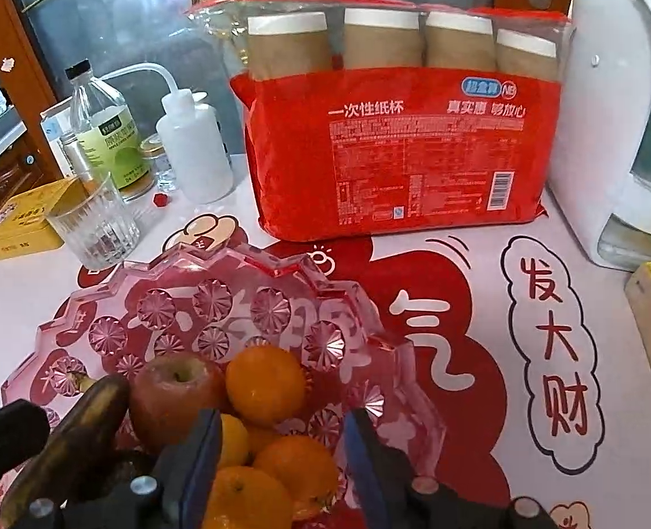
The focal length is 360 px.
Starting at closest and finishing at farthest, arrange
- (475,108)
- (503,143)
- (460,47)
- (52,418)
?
(52,418) → (460,47) → (475,108) → (503,143)

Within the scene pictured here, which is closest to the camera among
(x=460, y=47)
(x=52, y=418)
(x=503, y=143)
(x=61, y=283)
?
(x=52, y=418)

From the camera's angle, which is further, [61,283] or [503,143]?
[61,283]

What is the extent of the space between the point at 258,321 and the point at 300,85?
162mm

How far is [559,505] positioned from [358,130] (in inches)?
11.65

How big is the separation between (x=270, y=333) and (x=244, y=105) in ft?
0.564

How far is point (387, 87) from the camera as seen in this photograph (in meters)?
0.225

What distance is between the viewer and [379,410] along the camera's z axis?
0.550 feet

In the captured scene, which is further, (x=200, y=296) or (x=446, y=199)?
(x=446, y=199)

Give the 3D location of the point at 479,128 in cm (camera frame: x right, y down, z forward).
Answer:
(12.4, -11.2, 25.1)

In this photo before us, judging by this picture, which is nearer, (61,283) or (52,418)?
(52,418)

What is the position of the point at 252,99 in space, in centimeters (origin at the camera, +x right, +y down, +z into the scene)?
(-4.9, -12.2, 23.6)

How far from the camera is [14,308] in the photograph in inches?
11.98

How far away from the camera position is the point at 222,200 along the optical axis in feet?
1.259

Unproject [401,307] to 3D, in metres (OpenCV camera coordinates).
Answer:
(0.060, 0.032, 0.272)

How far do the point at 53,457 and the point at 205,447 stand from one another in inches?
4.17

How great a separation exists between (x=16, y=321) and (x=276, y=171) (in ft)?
1.116

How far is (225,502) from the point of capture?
0.106 m

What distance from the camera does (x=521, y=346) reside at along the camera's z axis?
0.241m

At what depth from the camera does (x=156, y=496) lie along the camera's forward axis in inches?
2.40

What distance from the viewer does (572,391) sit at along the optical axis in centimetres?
21.2

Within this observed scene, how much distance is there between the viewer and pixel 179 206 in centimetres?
38.6

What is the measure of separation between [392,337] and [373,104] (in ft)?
0.528
